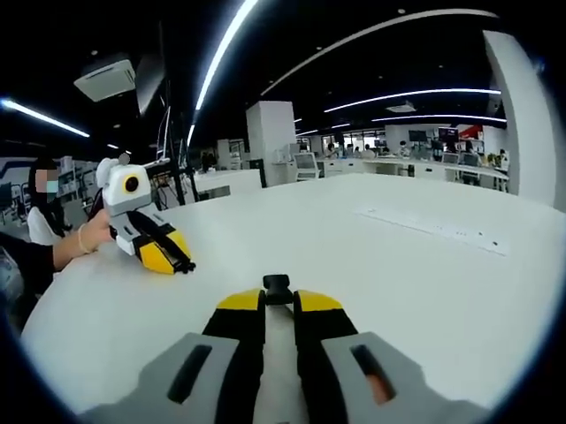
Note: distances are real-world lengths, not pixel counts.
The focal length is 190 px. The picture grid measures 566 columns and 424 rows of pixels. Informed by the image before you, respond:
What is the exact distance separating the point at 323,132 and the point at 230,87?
3.018 meters

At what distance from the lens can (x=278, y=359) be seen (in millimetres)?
83

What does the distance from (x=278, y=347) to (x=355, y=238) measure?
168mm

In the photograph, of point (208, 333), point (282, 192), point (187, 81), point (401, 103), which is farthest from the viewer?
point (401, 103)

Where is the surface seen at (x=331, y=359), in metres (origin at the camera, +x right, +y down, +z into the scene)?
(0.016, 0.048, 0.045)

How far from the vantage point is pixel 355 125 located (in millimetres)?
4778

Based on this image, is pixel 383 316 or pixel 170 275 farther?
pixel 170 275

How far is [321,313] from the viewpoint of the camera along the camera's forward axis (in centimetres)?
7.9

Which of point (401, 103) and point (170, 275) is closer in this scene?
point (170, 275)

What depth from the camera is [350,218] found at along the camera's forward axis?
0.291m

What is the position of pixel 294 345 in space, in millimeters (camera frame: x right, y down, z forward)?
(7, 82, 92)

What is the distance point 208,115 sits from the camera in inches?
191.21

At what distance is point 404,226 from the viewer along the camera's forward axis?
22.9 cm

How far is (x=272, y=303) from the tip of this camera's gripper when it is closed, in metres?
0.021

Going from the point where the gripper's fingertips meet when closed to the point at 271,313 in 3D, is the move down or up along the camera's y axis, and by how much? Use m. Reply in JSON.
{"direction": "down", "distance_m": 0.020}

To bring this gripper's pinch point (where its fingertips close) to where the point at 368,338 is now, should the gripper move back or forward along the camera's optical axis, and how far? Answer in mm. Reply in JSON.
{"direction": "back", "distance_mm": 74}

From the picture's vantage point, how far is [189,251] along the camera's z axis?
237 mm

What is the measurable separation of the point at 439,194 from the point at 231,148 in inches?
222.42

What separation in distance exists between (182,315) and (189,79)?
408.1 cm

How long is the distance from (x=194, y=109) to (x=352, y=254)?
539.8cm

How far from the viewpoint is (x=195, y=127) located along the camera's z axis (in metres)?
4.900

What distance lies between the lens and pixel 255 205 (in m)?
0.453

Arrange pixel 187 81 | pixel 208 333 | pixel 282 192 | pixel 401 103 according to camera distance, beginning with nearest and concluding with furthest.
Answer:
pixel 208 333
pixel 282 192
pixel 187 81
pixel 401 103

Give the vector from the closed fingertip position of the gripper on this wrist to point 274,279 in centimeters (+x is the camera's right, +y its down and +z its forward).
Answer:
(-1.7, -0.2, 1.2)

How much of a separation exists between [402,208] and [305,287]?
10.87 inches

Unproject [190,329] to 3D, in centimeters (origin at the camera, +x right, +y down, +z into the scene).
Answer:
(-6.7, 8.7, 10.5)

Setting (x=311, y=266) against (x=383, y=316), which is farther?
(x=311, y=266)
